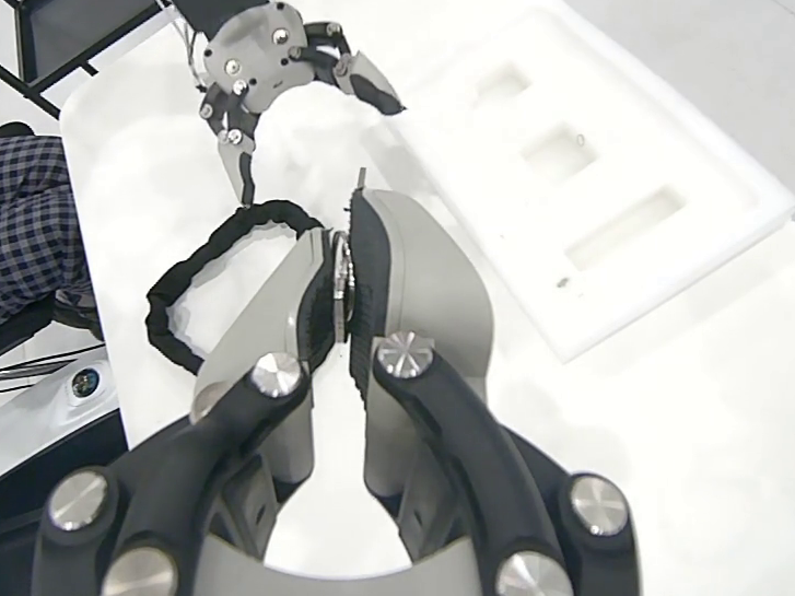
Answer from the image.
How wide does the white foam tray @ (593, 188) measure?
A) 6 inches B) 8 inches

B

